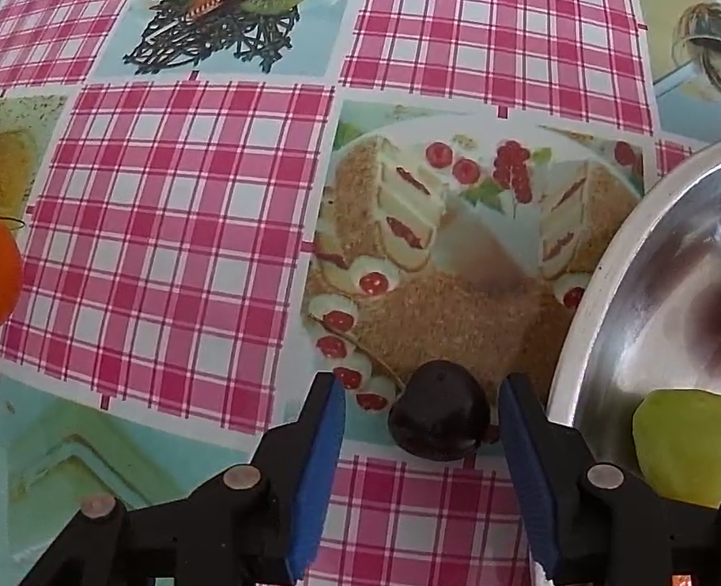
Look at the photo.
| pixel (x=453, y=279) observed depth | 6.0 inches |
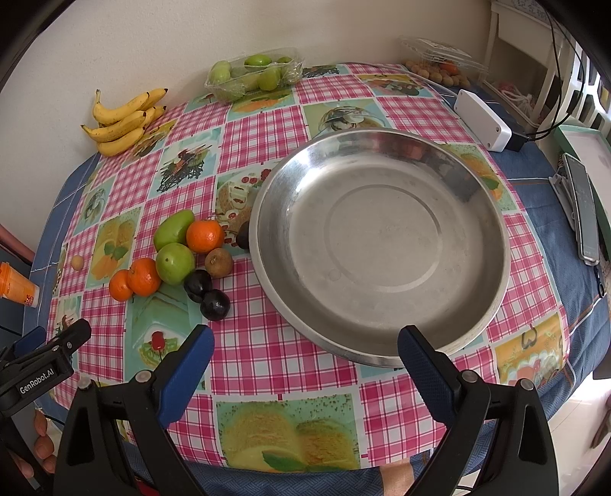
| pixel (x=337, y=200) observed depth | 9.1 inches |
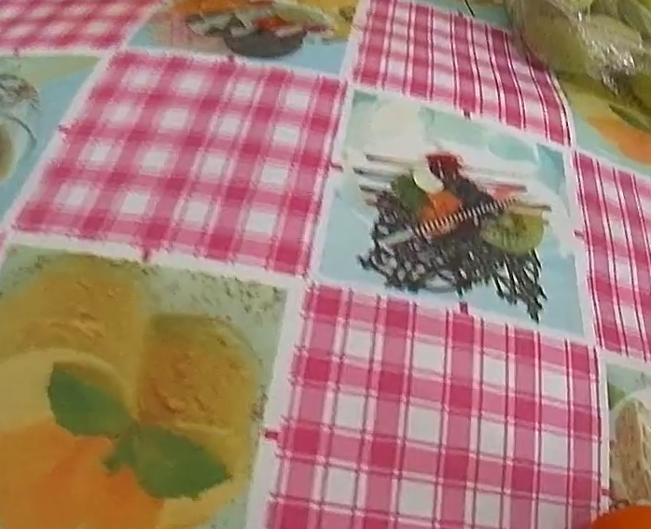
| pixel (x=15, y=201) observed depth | 8.7 inches |
